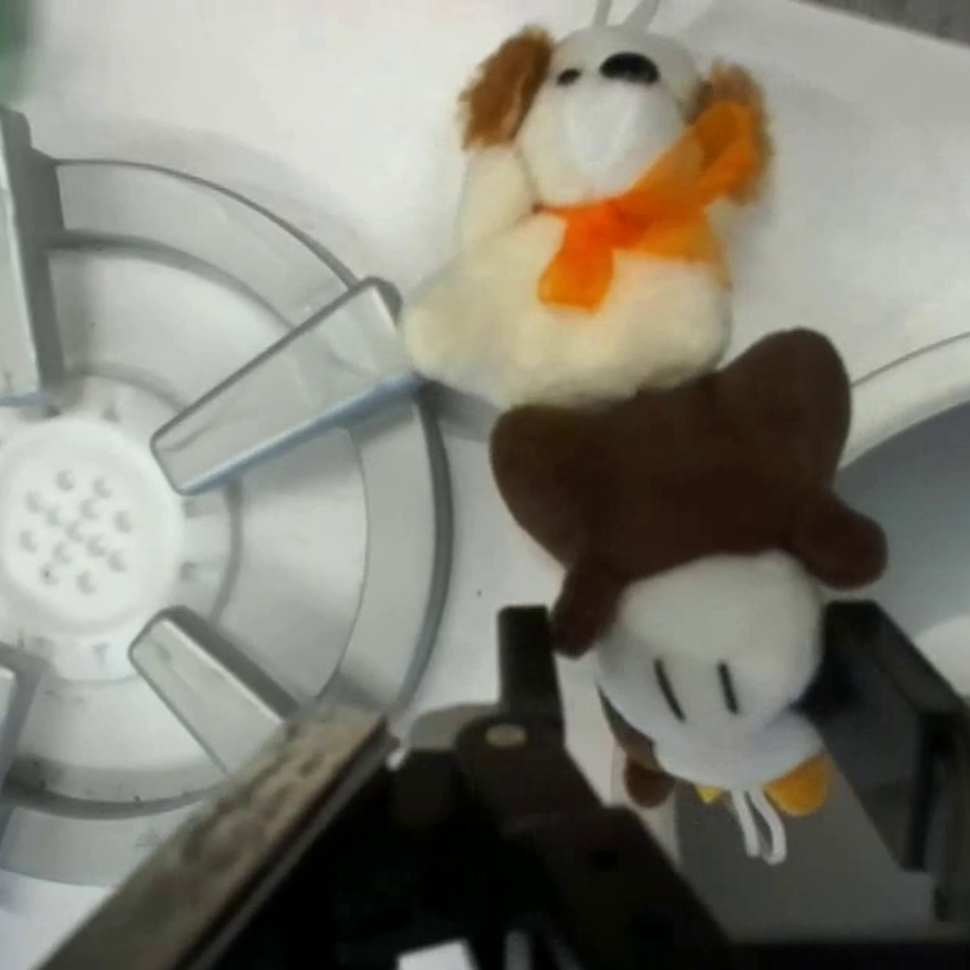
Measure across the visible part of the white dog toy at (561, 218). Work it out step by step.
Real span ≈ 4.3 cm
Edge pixels: (463, 193), (729, 263)
Span in pixels = sqrt((729 - 463)^2 + (263 - 193)^2) = 275 px
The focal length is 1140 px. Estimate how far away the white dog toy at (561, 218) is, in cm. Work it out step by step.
Distance = focal length * real span / span in pixels = 1140 * 4.3 / 275 = 17.8 cm
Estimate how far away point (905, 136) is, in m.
0.205
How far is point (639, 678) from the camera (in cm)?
15.4
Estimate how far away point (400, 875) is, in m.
0.116
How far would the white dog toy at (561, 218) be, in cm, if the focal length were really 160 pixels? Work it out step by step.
Distance = focal length * real span / span in pixels = 160 * 4.3 / 275 = 2.5 cm
